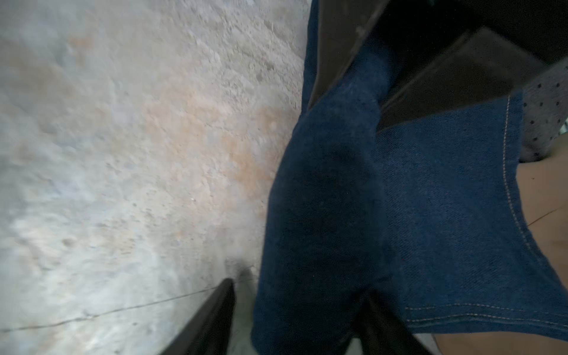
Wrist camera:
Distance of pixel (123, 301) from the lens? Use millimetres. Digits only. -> 92
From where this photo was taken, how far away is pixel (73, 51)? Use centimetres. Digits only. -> 10.1
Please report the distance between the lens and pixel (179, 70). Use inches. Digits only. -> 4.8
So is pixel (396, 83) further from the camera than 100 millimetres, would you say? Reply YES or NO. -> NO
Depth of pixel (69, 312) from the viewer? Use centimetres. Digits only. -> 8.5
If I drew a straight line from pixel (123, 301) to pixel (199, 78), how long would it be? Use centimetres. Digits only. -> 11.9
